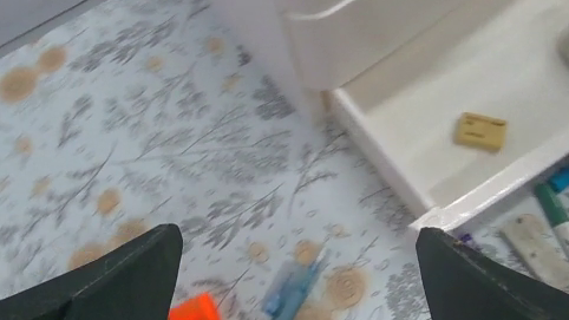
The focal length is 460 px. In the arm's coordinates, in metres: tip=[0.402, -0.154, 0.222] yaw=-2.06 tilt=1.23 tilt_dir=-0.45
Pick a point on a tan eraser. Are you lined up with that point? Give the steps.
Tan eraser: at (481, 131)
Spot straight below the gripper: (332, 300)
Error right in the image: about 0.112 m
Error up in the image: about 0.117 m
Image right, in the arm's axes = (cos(yaw), sin(yaw)) = (cos(-2.06), sin(-2.06)) = (-0.470, -0.883)
Image up, in the arm's axes = (-sin(yaw), cos(yaw)) = (0.883, -0.470)
Move = error right * image right + error up * image up = 0.112 * (-0.470, -0.883) + 0.117 * (0.883, -0.470) = (0.051, -0.154) m
Target = tip + move = (0.402, -0.154) + (0.051, -0.154) = (0.453, -0.308) m
Length of the move = sqrt(0.051^2 + (-0.154)^2) = 0.162 m
Lined up (within 0.02 m)? 0.162 >= 0.02, so no
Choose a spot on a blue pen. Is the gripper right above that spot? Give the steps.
Blue pen: at (300, 288)
Spot straight below the gripper: (332, 300)
Error right in the image: about -0.022 m
Error up in the image: about 0.007 m
Image right, in the arm's axes = (cos(yaw), sin(yaw)) = (cos(-2.06), sin(-2.06)) = (-0.470, -0.883)
Image up, in the arm's axes = (-sin(yaw), cos(yaw)) = (0.883, -0.470)
Move = error right * image right + error up * image up = -0.022 * (-0.470, -0.883) + 0.007 * (0.883, -0.470) = (0.017, 0.016) m
Target = tip + move = (0.402, -0.154) + (0.017, 0.016) = (0.419, -0.138) m
Length of the move = sqrt(0.017^2 + 0.016^2) = 0.023 m
Lined up (within 0.02 m)? 0.023 >= 0.02, so no
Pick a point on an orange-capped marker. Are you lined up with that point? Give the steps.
Orange-capped marker: at (195, 318)
Spot straight below the gripper: (332, 300)
Error right in the image: about -0.098 m
Error up in the image: about -0.014 m
Image right, in the arm's axes = (cos(yaw), sin(yaw)) = (cos(-2.06), sin(-2.06)) = (-0.470, -0.883)
Image up, in the arm's axes = (-sin(yaw), cos(yaw)) = (0.883, -0.470)
Move = error right * image right + error up * image up = -0.098 * (-0.470, -0.883) + (-0.014) * (0.883, -0.470) = (0.034, 0.093) m
Target = tip + move = (0.402, -0.154) + (0.034, 0.093) = (0.436, -0.061) m
Length of the move = sqrt(0.034^2 + 0.093^2) = 0.099 m
Lined up (within 0.02 m)? 0.099 >= 0.02, so no
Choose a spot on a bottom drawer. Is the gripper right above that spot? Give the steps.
Bottom drawer: at (489, 60)
Spot straight below the gripper: (332, 300)
Error right in the image: about 0.129 m
Error up in the image: about 0.184 m
Image right, in the arm's axes = (cos(yaw), sin(yaw)) = (cos(-2.06), sin(-2.06)) = (-0.470, -0.883)
Image up, in the arm's axes = (-sin(yaw), cos(yaw)) = (0.883, -0.470)
Move = error right * image right + error up * image up = 0.129 * (-0.470, -0.883) + 0.184 * (0.883, -0.470) = (0.102, -0.200) m
Target = tip + move = (0.402, -0.154) + (0.102, -0.200) = (0.504, -0.354) m
Length of the move = sqrt(0.102^2 + (-0.200)^2) = 0.225 m
Lined up (within 0.02 m)? 0.225 >= 0.02, so no
